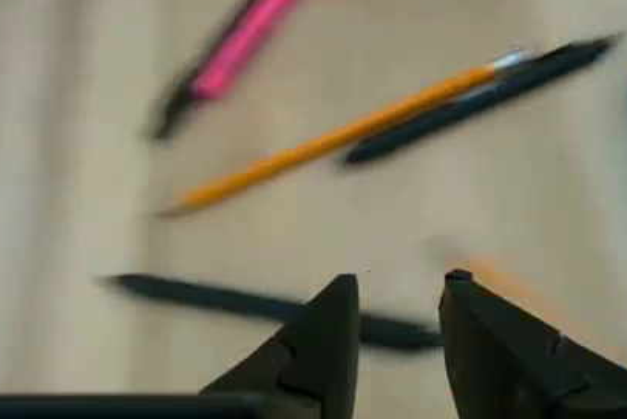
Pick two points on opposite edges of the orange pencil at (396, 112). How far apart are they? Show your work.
True size ≈ 18.3 cm
Edge pixels: (163, 214), (525, 56)
Size in pixels = √((525 − 163)² + (214 − 56)²) = 395 px
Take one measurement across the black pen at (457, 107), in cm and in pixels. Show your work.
True size ≈ 14.7 cm
Edge pixels: (344, 158), (618, 36)
Size in pixels = √((618 − 344)² + (158 − 36)²) = 300 px
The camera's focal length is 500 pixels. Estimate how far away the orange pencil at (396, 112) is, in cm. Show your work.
Distance from the camera = focal length × true size / size in pixels = 500 × 18.3 / 395 = 23.2 cm
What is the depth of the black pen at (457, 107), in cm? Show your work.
Distance from the camera = focal length × true size / size in pixels = 500 × 14.7 / 300 = 24.5 cm
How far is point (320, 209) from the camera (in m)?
0.219
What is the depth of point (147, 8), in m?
0.271
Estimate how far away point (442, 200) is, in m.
0.217
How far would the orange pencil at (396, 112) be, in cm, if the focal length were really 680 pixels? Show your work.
Distance from the camera = focal length × true size / size in pixels = 680 × 18.3 / 395 = 31.5 cm
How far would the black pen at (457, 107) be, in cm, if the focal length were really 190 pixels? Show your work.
Distance from the camera = focal length × true size / size in pixels = 190 × 14.7 / 300 = 9.3 cm
